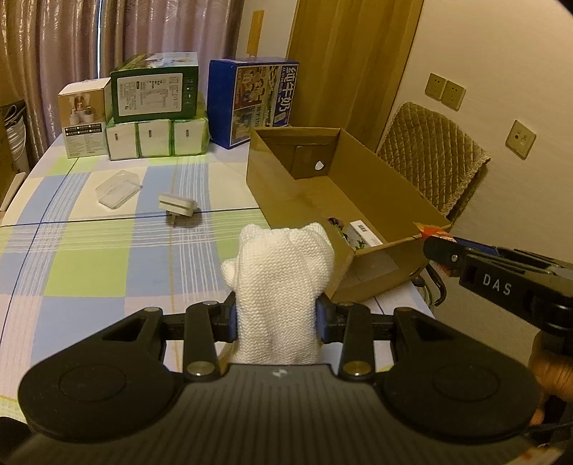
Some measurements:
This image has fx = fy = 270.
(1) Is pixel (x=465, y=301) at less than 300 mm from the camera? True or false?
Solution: False.
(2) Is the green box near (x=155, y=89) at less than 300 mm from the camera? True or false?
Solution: False.
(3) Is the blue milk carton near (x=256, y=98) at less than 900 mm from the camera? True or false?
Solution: True.
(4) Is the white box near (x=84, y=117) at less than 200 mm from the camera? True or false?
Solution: False.
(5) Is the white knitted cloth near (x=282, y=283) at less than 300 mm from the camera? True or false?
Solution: True.
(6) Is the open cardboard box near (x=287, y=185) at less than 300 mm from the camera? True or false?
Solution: False.
